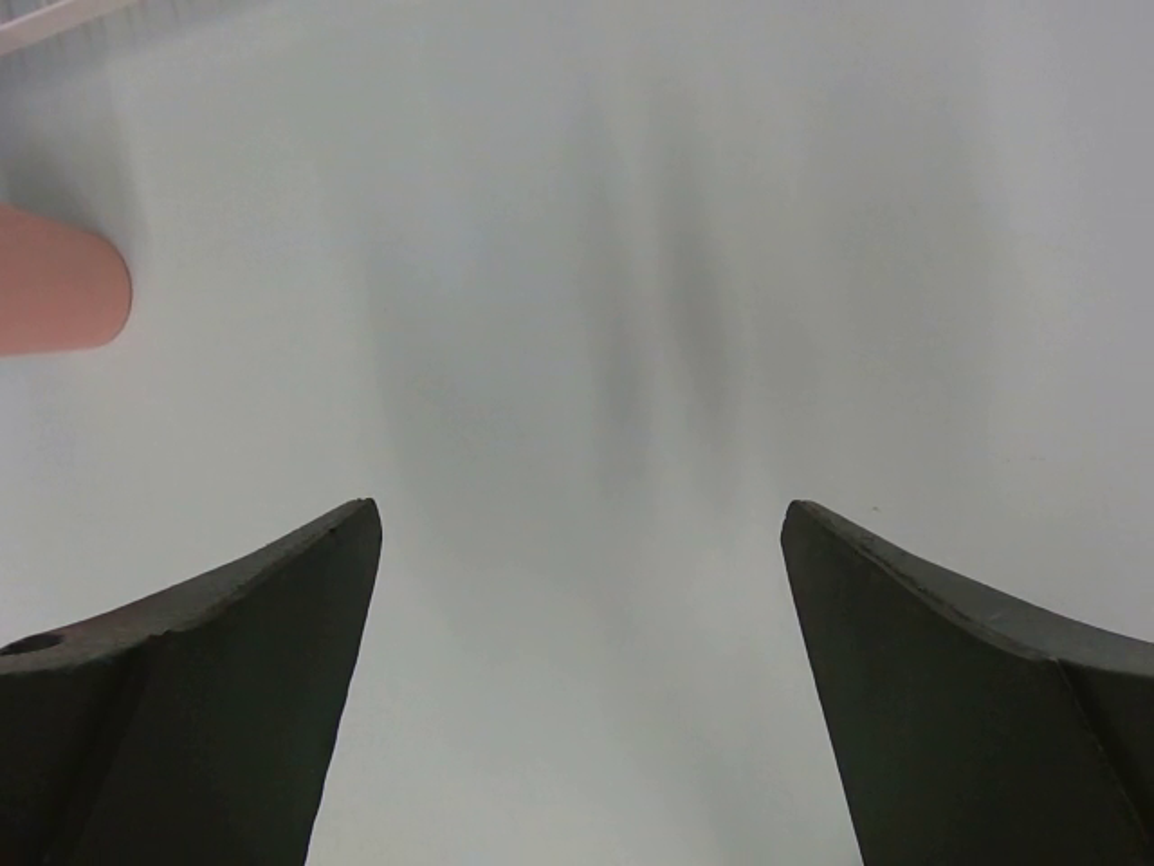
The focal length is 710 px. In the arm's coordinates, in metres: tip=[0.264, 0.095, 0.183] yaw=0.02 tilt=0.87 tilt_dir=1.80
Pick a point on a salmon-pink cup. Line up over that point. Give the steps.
Salmon-pink cup: at (65, 284)
Going straight down, the gripper lands at: (677, 458)
Gap right in the image ≈ -0.274 m
Gap up in the image ≈ 0.083 m
Image right, in the arm's axes = (cos(yaw), sin(yaw)) = (cos(0.02), sin(0.02)) = (1.000, 0.020)
Image up, in the arm's axes = (-sin(yaw), cos(yaw)) = (-0.020, 1.000)
Move = gap right * image right + gap up * image up = -0.274 * (1.000, 0.020) + 0.083 * (-0.020, 1.000) = (-0.276, 0.078) m
New position = tip + move = (0.264, 0.095) + (-0.276, 0.078) = (-0.012, 0.173) m
Length of the move = sqrt((-0.276)^2 + 0.078^2) = 0.287 m
Lined up to begin with (within 0.02 m)? 0.287 >= 0.02, so no
